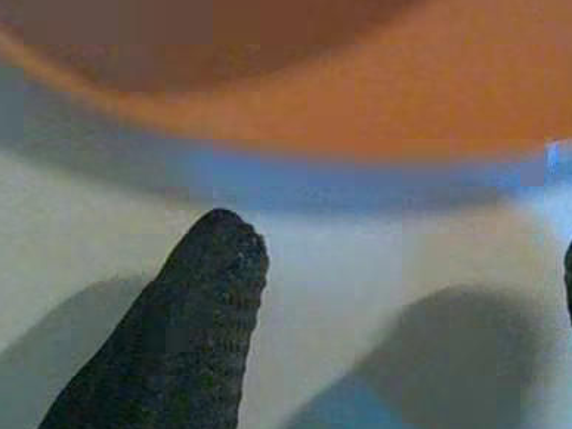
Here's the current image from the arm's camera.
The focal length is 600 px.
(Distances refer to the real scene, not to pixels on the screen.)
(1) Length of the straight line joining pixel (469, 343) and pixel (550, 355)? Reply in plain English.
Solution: They're about 1.5 cm apart.
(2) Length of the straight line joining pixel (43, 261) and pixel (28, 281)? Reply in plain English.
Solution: They're about 0.5 cm apart.
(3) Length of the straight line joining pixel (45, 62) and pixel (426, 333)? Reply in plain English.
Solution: They're about 9.7 cm apart.
